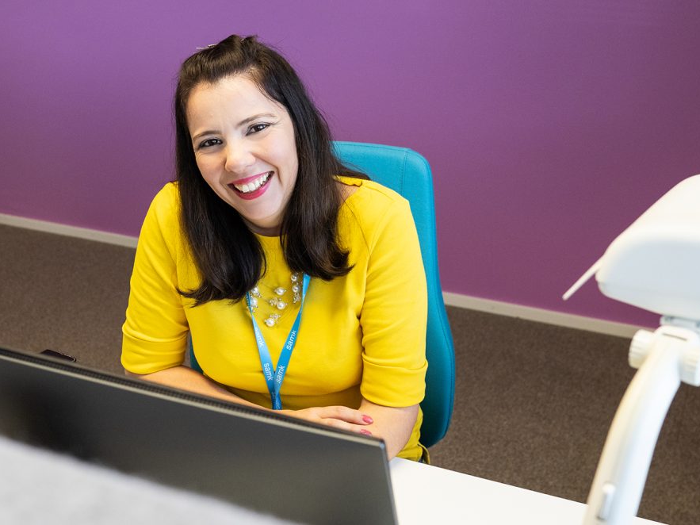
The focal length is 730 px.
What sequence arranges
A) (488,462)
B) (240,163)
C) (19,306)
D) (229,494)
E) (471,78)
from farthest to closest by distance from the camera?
(19,306)
(471,78)
(488,462)
(240,163)
(229,494)

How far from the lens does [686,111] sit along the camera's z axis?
2.32m

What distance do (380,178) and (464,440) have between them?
1.21 meters

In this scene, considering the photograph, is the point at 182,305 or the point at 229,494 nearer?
the point at 229,494

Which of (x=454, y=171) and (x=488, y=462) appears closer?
(x=488, y=462)

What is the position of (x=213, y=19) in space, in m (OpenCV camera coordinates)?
(-0.53, -0.95, 2.87)

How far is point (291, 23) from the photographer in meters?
2.75

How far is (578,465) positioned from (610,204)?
3.01 ft

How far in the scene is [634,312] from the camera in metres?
2.63

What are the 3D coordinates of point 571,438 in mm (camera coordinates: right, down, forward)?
(674, 536, 2217)

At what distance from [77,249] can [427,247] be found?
270 centimetres

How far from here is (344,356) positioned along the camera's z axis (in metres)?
1.22

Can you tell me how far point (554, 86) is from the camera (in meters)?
2.44

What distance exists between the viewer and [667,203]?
55 cm

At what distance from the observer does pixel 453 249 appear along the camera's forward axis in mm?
2842

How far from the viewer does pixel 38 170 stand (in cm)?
360

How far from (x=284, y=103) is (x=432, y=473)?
23.8 inches

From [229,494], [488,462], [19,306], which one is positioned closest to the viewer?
[229,494]

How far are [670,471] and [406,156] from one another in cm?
137

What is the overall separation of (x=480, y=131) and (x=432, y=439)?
1.49 m

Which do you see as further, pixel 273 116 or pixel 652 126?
pixel 652 126

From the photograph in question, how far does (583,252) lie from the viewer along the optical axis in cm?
262

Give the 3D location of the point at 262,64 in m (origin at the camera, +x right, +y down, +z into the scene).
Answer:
(-0.14, -0.31, 1.13)
